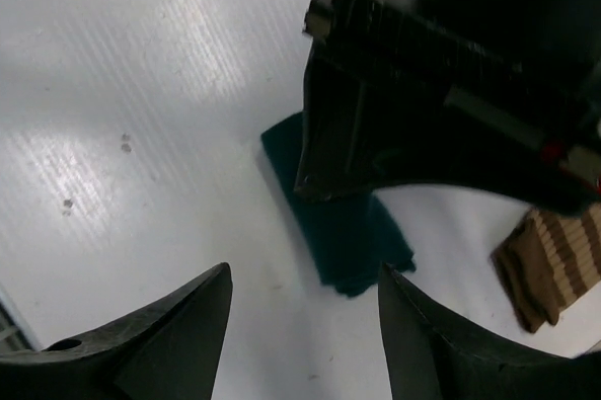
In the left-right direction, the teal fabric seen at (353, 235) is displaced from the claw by 22 millimeters to the right.
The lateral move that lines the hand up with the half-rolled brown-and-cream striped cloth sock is 162 millimeters to the right.
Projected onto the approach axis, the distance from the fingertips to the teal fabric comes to 38 millimeters.
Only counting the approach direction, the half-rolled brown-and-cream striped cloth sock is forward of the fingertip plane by 72 millimeters.
